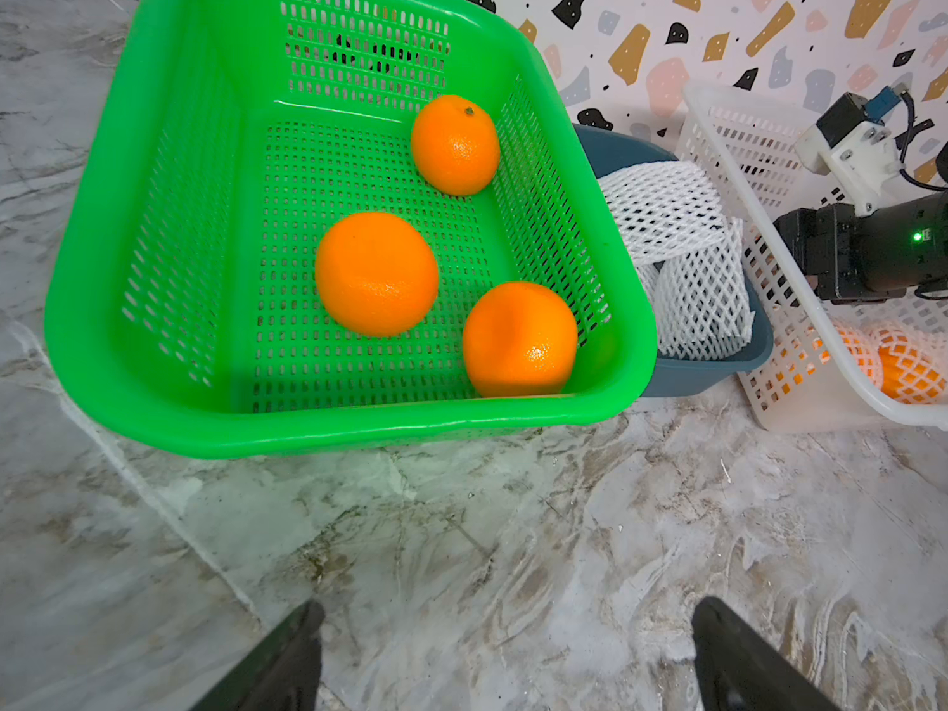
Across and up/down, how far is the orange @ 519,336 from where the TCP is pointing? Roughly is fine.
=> 8 millimeters to the right, 0 millimeters up
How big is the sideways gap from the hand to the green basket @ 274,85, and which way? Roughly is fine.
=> 188 millimeters to the left
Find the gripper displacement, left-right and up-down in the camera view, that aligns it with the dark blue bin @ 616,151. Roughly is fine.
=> 103 millimeters to the right, 88 millimeters up
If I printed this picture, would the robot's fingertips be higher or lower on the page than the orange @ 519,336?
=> Lower
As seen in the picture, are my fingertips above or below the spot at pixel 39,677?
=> Above
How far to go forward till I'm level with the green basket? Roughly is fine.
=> About 349 millimeters
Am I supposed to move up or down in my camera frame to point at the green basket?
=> Up
